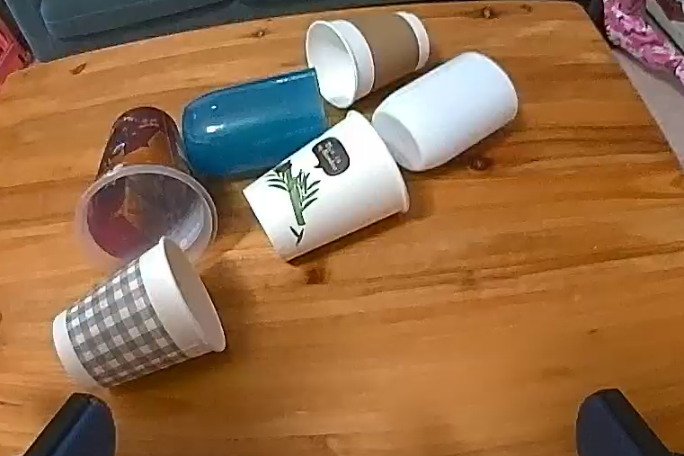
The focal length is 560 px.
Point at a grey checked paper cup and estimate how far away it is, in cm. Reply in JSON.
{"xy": [142, 317], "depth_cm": 26.8}
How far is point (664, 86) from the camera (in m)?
1.350
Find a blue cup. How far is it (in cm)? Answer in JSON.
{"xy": [254, 132], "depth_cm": 36.2}
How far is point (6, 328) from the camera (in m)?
0.336
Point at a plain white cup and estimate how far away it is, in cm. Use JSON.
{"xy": [448, 110], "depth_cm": 35.5}
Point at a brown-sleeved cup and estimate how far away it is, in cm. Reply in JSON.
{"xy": [367, 56], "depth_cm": 39.3}
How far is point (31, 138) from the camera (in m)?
0.459
